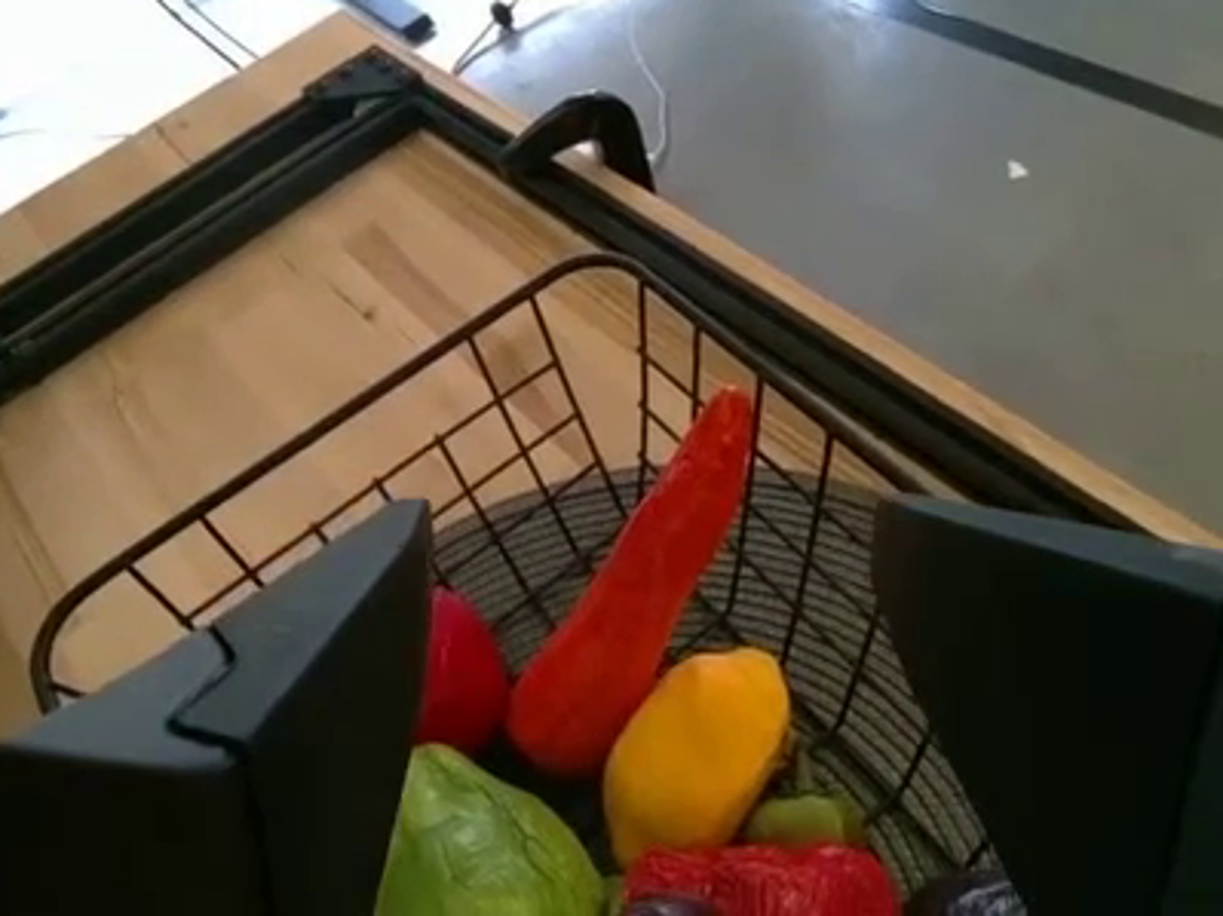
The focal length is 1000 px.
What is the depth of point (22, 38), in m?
2.842
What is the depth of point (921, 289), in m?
1.643
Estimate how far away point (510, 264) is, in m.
0.537
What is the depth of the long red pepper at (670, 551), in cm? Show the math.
Actual size ≈ 13.3 cm
Opposite edges: (533, 763), (749, 432)
Apparent size = sqrt((749 - 533)^2 + (763 - 432)^2) = 395 px
Distance = focal length * actual size / apparent size = 1000 * 13.3 / 395 = 33.7 cm
